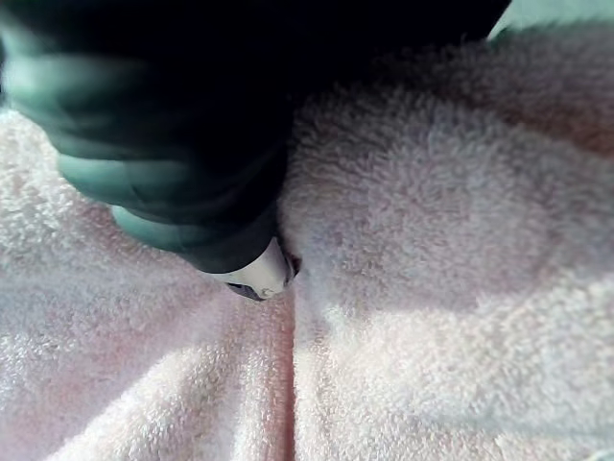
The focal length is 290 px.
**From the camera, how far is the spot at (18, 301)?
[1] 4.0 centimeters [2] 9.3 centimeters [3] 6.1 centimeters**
[2]

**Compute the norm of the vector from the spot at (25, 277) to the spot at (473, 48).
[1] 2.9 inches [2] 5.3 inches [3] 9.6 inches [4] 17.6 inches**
[2]

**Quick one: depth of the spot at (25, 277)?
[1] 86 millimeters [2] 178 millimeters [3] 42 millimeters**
[1]

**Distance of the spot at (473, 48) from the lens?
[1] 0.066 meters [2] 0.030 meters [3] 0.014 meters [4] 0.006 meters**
[1]

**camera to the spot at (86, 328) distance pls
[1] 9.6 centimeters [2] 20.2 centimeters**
[1]

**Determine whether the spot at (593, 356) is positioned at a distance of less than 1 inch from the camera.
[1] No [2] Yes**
[1]

